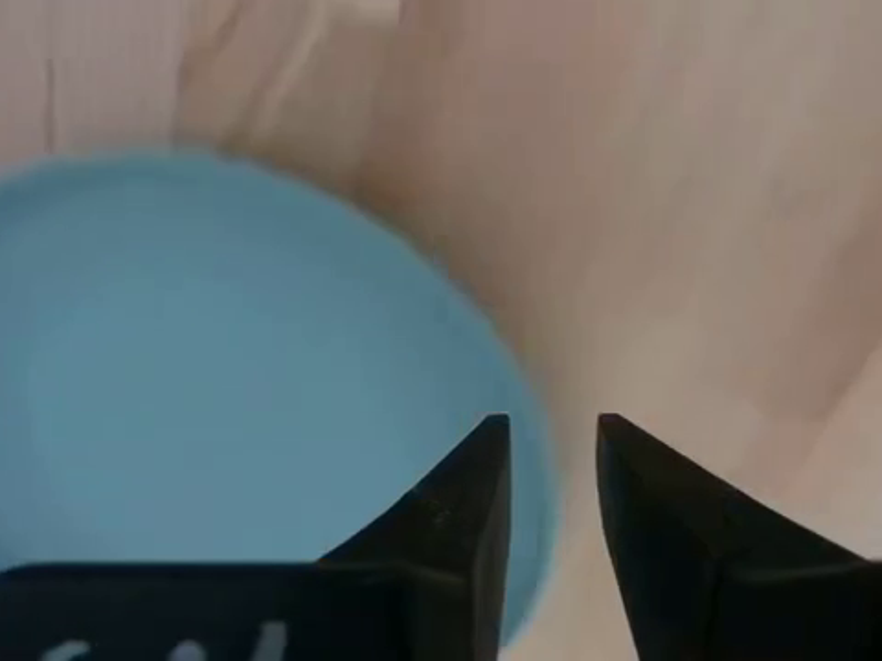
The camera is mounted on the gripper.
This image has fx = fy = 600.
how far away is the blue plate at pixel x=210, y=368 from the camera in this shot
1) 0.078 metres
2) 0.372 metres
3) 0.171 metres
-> 3)
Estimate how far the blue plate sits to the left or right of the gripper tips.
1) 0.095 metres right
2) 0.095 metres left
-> 2)
